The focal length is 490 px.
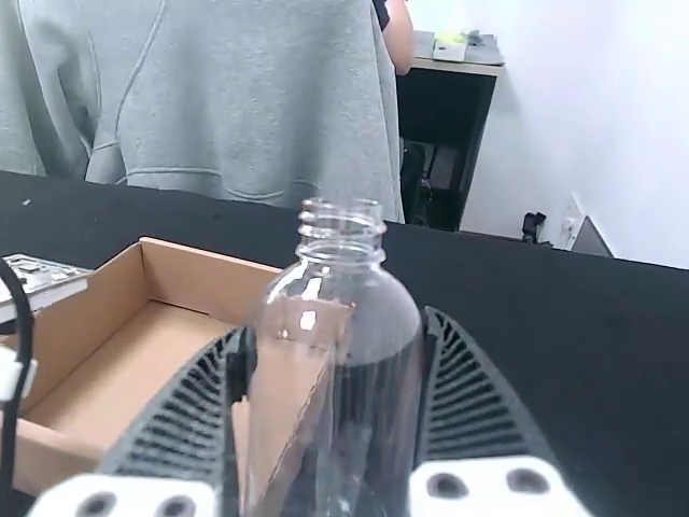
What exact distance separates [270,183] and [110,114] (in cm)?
17.6

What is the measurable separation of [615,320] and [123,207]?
44.3 centimetres

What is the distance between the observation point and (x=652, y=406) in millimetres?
301

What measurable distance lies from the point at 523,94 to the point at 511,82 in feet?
0.114

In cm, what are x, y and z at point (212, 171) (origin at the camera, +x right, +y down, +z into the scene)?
(-13.2, -8.3, 51.0)

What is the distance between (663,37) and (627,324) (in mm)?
601

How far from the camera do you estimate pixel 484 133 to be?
3.524ft

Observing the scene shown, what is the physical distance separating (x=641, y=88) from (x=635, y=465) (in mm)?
737

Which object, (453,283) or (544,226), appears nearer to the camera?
(453,283)

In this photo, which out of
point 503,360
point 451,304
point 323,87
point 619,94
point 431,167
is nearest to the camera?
point 503,360

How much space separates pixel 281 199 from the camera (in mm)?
513

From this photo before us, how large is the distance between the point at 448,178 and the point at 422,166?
66 millimetres

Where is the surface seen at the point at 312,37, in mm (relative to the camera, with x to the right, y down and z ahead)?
(-23, -190, 435)

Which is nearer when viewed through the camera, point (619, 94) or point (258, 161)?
point (258, 161)

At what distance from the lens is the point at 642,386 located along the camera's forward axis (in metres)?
0.314

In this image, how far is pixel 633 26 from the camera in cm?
82.3

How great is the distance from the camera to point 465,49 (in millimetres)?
915

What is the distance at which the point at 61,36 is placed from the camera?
470 mm

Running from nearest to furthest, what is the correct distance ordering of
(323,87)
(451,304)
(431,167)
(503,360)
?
(503,360)
(451,304)
(323,87)
(431,167)

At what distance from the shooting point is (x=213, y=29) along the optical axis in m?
0.437

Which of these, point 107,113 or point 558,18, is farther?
point 558,18

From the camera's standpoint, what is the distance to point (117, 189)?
1.666 ft

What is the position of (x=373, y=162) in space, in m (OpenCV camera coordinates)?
(0.033, -0.088, 0.478)
